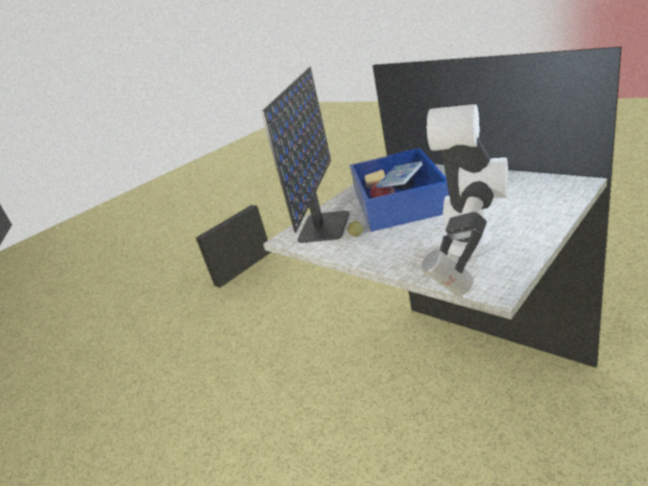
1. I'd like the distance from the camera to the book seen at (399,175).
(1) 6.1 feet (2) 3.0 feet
(1)
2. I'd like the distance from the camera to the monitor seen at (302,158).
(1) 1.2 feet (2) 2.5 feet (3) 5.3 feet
(3)
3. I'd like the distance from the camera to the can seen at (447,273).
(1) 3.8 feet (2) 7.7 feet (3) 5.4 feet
(1)
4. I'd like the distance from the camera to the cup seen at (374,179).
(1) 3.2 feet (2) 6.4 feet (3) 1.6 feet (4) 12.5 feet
(2)
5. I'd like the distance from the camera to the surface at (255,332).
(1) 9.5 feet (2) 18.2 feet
(1)
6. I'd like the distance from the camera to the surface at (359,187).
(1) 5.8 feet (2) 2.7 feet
(1)
